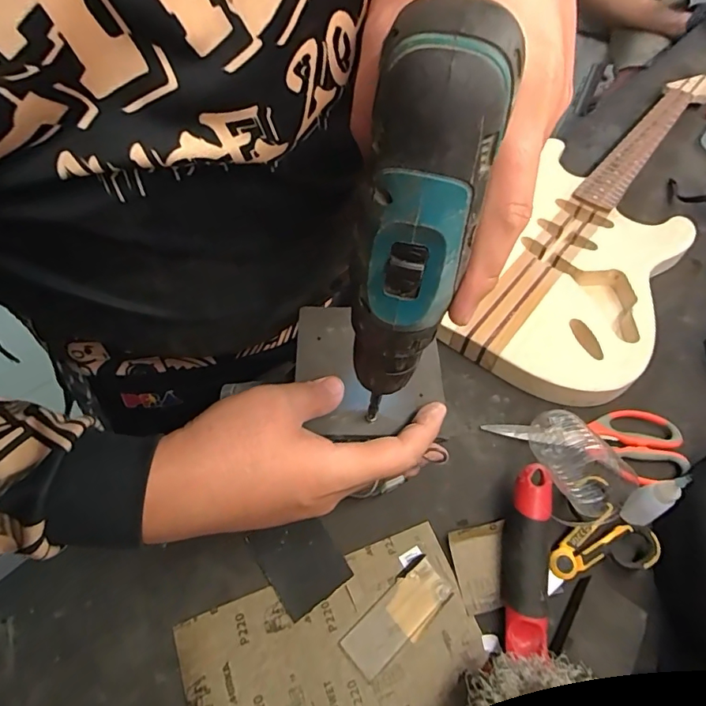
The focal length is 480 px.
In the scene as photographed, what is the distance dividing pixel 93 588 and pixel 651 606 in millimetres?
466

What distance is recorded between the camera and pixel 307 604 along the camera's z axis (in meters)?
0.399

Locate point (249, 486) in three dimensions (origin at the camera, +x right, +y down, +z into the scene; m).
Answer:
(-0.054, 0.070, 0.252)

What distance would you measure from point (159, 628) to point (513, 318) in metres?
0.461

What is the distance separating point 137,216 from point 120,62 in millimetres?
67

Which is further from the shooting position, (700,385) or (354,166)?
(700,385)

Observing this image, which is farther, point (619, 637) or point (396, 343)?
point (619, 637)

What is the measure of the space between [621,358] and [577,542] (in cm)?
21.7

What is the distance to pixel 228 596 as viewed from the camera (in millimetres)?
399

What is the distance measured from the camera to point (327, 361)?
36.1 centimetres

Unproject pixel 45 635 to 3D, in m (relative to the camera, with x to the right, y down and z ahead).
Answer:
(-0.239, 0.220, 0.374)

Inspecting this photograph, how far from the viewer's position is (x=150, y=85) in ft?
0.581

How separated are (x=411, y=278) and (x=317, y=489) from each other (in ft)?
0.452

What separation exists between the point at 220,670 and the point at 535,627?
245 mm

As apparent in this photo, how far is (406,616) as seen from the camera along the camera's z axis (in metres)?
0.396

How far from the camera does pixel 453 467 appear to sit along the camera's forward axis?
1.572 ft

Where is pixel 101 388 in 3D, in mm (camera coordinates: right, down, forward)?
(-229, 32, 437)

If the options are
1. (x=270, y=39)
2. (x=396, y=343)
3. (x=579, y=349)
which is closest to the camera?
(x=270, y=39)

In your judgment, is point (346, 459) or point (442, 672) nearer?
point (346, 459)

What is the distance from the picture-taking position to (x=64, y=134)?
0.185 metres

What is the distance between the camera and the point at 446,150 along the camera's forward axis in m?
0.150

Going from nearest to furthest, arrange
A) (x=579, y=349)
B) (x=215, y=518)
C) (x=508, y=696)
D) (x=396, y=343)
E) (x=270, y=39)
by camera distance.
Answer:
1. (x=270, y=39)
2. (x=396, y=343)
3. (x=215, y=518)
4. (x=508, y=696)
5. (x=579, y=349)

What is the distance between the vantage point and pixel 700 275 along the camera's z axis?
2.211 ft
